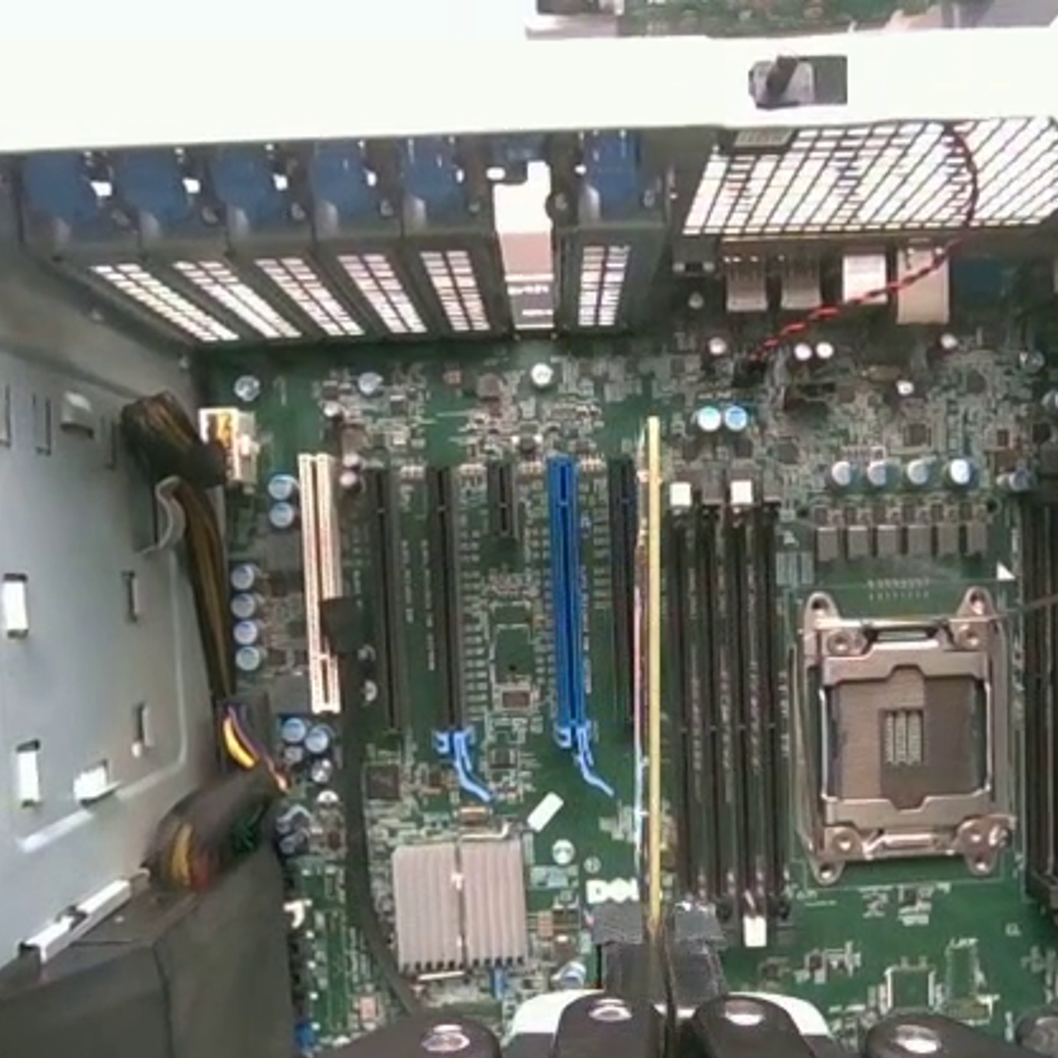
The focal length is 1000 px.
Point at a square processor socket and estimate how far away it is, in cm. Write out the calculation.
Location: (904, 709)
Edges: (899, 620), (906, 856)
Size in pixels = sqrt((906 - 899)^2 + (856 - 620)^2) = 236 px
True size: about 8.3 cm
Distance from the camera = focal length * true size / size in pixels = 1000 * 8.3 / 236 = 35.2 cm
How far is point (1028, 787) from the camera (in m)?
0.355
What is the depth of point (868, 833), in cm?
35.3
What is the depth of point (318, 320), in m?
0.310
